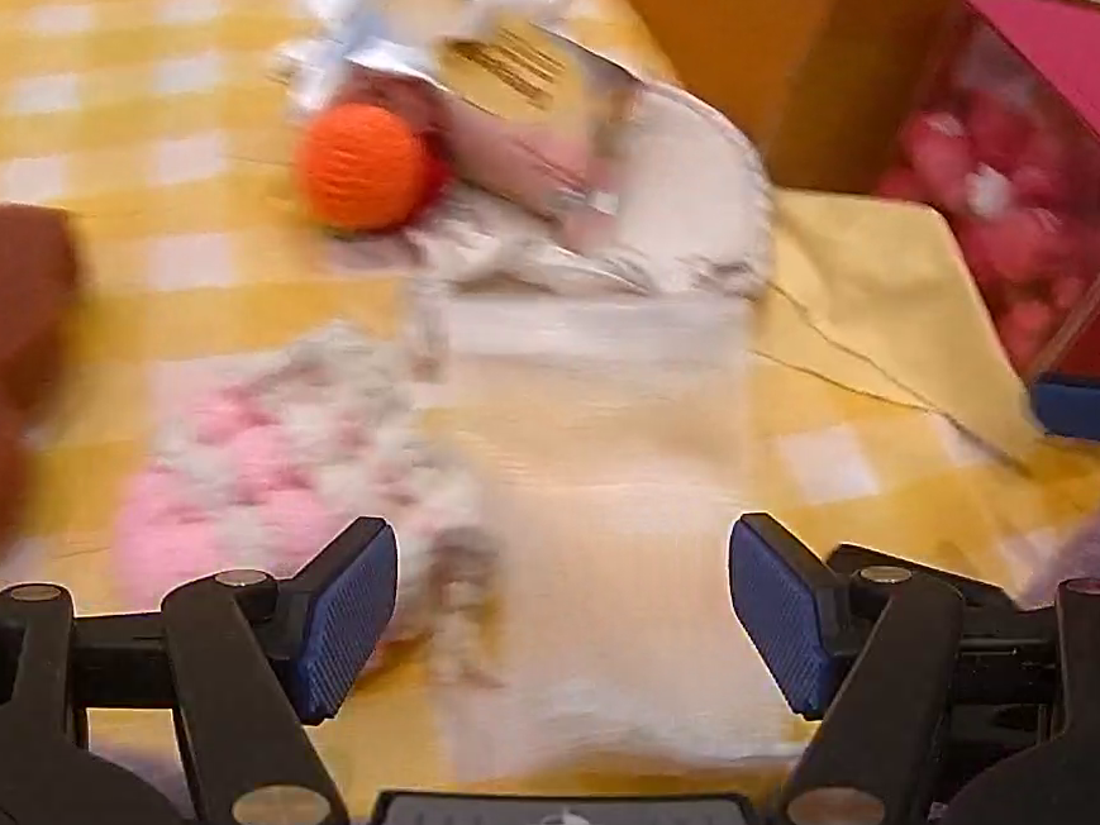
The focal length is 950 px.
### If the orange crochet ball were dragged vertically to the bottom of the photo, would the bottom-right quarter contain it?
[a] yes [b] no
[b] no

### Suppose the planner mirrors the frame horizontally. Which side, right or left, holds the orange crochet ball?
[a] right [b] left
[a] right

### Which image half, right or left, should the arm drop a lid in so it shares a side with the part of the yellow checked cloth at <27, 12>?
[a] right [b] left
[b] left

